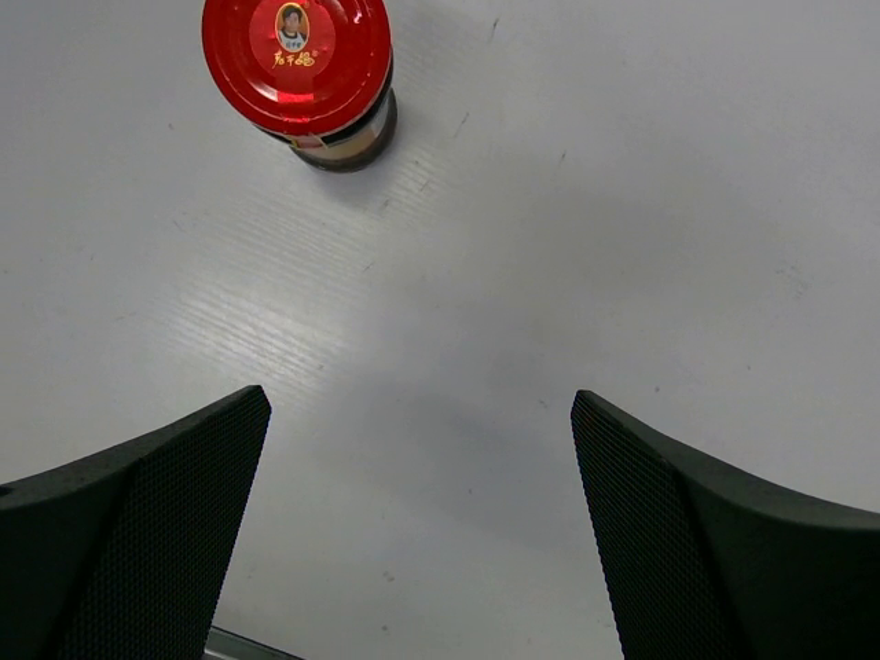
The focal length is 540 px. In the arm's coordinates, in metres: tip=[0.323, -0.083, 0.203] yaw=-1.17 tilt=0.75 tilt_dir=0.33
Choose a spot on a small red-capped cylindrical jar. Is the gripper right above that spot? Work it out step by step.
Small red-capped cylindrical jar: pixel (304, 68)
Spot straight below the gripper: (410, 321)
Offset right in the image ≈ -0.040 m
Offset up in the image ≈ 0.105 m
Image right, in the arm's axes = (cos(yaw), sin(yaw)) = (cos(-1.17), sin(-1.17)) = (0.390, -0.921)
Image up, in the arm's axes = (-sin(yaw), cos(yaw)) = (0.921, 0.390)
Move = offset right · image right + offset up · image up = -0.040 · (0.390, -0.921) + 0.105 · (0.921, 0.390) = (0.081, 0.078) m
Goal = tip + move = (0.323, -0.083) + (0.081, 0.078) = (0.404, -0.005) m
Length of the move = √(0.081² + 0.078²) = 0.112 m
Lined up (within 0.02 m)? 0.112 ≥ 0.02, so no
